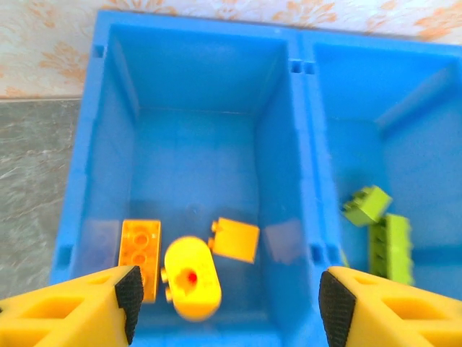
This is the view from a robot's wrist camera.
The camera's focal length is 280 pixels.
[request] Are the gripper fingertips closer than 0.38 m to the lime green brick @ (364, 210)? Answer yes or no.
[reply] yes
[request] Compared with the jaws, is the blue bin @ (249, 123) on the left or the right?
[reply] right
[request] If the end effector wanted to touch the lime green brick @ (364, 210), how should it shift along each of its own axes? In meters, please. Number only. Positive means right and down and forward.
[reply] 0.127, 0.075, 0.159
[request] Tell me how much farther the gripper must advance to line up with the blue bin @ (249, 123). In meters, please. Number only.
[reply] 0.237
